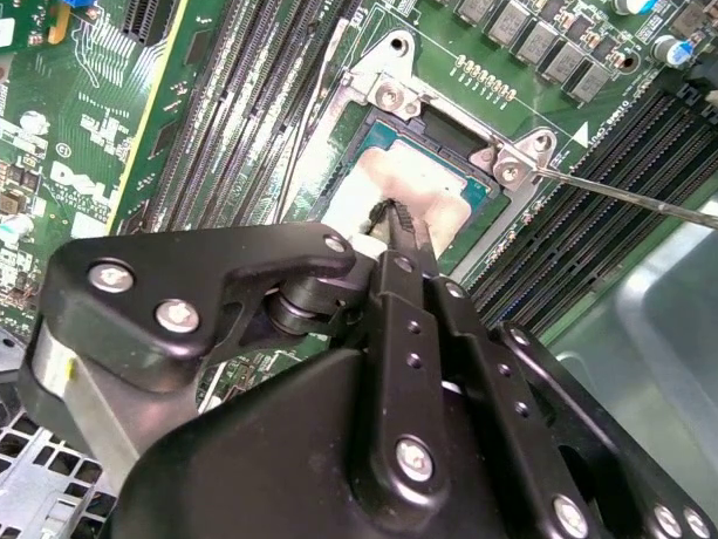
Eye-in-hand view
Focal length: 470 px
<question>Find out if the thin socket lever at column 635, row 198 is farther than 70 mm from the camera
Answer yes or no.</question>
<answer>yes</answer>
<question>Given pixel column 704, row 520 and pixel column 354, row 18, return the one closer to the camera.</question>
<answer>pixel column 704, row 520</answer>
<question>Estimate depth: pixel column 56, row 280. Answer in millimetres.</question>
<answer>69 mm</answer>
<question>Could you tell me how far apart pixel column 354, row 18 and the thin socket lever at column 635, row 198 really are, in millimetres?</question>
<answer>93 mm</answer>
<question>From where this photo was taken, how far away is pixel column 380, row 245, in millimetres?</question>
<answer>144 mm</answer>
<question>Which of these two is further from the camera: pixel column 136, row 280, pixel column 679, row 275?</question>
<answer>pixel column 679, row 275</answer>
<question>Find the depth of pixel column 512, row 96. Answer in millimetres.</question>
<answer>146 mm</answer>
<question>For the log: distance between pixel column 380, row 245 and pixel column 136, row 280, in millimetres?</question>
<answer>81 mm</answer>
